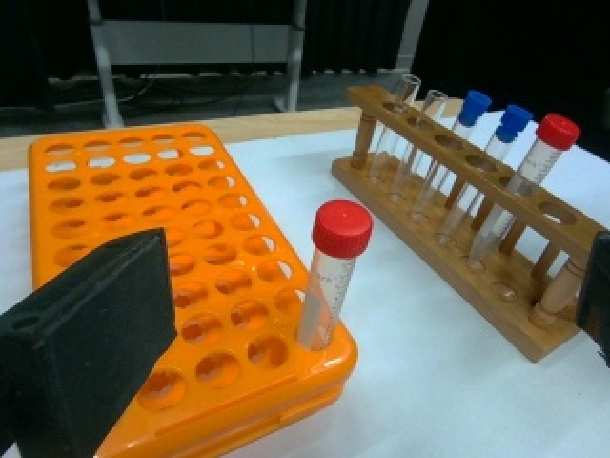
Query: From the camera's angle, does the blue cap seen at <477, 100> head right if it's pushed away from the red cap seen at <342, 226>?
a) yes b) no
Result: a
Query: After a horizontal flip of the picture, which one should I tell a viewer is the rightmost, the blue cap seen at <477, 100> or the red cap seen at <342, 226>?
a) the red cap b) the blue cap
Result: a
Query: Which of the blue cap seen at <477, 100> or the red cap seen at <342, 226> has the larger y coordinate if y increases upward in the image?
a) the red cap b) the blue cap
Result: b
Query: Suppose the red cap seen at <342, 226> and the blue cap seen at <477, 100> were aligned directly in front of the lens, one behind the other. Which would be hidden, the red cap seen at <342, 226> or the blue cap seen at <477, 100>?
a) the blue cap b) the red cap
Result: a
